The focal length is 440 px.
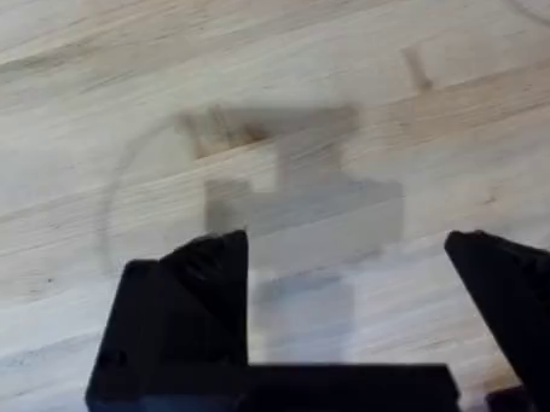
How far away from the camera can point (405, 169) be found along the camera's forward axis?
44.3 cm

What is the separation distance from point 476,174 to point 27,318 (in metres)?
0.473

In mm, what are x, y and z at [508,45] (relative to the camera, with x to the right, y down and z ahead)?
(223, -154, 437)

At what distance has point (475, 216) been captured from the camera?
452 mm

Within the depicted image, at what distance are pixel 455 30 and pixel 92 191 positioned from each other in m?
0.383

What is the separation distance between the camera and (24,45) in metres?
0.406

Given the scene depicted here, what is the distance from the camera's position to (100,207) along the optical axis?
16.77 inches

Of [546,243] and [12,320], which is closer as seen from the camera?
[12,320]

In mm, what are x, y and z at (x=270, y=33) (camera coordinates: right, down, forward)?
(-5, -164, 421)

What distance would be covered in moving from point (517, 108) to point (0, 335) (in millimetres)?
563

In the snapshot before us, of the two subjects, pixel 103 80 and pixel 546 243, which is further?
pixel 546 243

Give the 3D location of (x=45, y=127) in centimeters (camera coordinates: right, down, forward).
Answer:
(-22.3, -7.6, 41.5)

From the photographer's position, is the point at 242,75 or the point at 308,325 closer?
the point at 242,75

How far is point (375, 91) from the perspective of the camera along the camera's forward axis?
433 millimetres

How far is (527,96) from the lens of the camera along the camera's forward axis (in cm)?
44.4

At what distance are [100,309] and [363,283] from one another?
0.267 m

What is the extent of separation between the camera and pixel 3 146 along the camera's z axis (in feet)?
1.357

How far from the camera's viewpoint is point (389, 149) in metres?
0.440

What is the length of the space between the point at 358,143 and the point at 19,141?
1.082 feet

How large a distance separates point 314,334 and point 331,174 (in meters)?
0.164

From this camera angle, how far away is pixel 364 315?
17.90 inches
